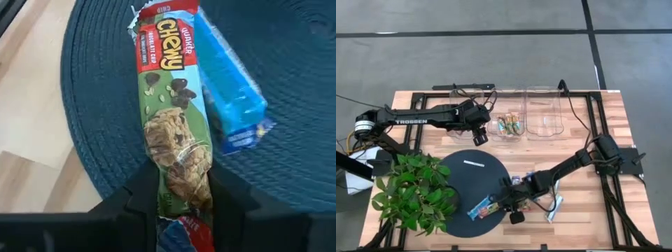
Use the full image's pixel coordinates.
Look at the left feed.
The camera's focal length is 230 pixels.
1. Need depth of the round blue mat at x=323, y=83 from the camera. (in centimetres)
It's roughly 15.5 cm from the lens.
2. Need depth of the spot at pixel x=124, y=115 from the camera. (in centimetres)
It's roughly 14.6 cm from the lens.
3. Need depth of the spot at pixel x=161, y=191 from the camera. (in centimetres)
It's roughly 9.1 cm from the lens.
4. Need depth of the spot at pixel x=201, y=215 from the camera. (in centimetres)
It's roughly 8.9 cm from the lens.
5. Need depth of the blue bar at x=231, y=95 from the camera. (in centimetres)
It's roughly 12.7 cm from the lens.
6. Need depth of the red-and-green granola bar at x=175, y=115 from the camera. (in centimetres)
It's roughly 9.8 cm from the lens.
